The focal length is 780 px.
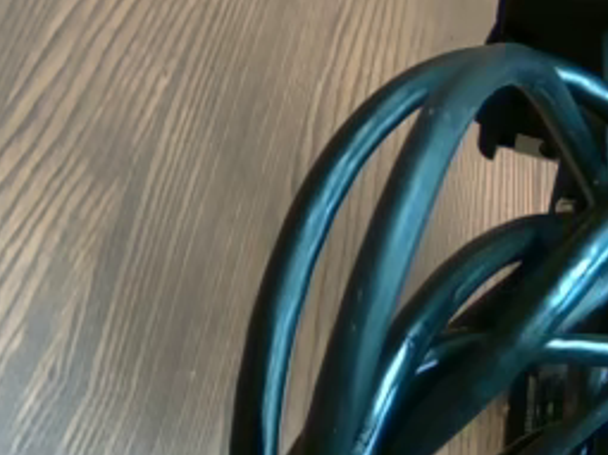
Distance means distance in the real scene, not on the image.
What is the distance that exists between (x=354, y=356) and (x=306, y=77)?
18.11 inches

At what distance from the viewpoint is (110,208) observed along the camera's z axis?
406 mm

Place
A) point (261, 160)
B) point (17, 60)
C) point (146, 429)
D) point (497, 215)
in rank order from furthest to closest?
point (497, 215), point (261, 160), point (17, 60), point (146, 429)

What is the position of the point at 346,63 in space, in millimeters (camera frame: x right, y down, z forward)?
(30, -116, 559)

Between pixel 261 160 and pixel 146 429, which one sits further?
pixel 261 160

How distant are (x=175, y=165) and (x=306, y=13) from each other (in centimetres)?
17.8

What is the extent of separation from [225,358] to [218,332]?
0.048ft

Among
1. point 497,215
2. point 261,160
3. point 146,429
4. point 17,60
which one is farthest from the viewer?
point 497,215

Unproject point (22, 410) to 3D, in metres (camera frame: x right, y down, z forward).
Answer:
(-0.126, 0.082, 0.341)

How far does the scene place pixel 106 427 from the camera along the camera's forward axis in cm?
35.9

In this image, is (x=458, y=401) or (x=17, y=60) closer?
(x=458, y=401)

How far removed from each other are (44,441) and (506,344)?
0.976ft

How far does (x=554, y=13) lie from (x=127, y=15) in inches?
13.46

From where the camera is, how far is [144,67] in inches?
17.86

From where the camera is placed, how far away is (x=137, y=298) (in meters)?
0.39

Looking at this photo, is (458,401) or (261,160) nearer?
(458,401)

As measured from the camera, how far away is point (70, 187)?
39.7 centimetres

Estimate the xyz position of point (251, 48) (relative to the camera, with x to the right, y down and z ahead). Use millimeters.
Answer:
(-34, -115, 510)

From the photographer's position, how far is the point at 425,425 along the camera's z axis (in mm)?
93

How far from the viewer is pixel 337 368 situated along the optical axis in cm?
8.2

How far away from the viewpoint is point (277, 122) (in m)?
0.50

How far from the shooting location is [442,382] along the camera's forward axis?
0.09 meters

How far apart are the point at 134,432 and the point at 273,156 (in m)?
0.20
